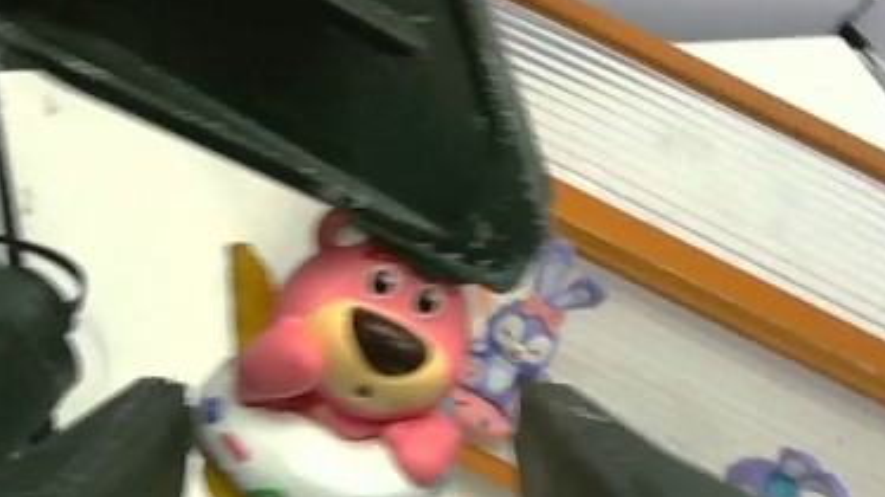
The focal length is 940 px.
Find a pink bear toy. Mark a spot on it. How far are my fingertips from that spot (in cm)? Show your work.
Where the fingertips would meet: at (336, 360), depth: about 14.9 cm
Pink bear toy: at (363, 346), depth: about 12.7 cm
Ahead = object depth - fingertip depth = 12.7 - 14.9 = -2.2 cm
Right of the fingertips: about 0.4 cm
Down from the fingertips: about -0.5 cm
Total distance = sqrt(ahead^2 + right^2 + down^2) = sqrt((-2.2)^2 + 0.4^2 + (-0.5)^2) = 2.3 cm
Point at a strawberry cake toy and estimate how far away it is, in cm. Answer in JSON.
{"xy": [330, 441], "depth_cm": 13.0}
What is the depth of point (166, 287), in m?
0.48
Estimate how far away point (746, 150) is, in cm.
43.0
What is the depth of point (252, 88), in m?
0.12
